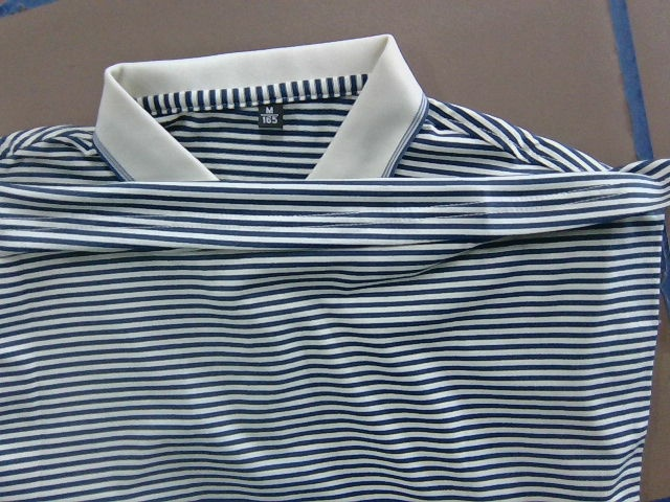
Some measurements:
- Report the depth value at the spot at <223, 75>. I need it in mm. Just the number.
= 276
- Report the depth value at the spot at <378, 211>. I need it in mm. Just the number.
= 279
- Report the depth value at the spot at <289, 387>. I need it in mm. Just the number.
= 296
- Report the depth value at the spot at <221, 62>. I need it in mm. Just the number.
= 275
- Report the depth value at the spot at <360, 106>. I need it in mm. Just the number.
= 278
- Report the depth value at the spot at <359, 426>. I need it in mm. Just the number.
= 298
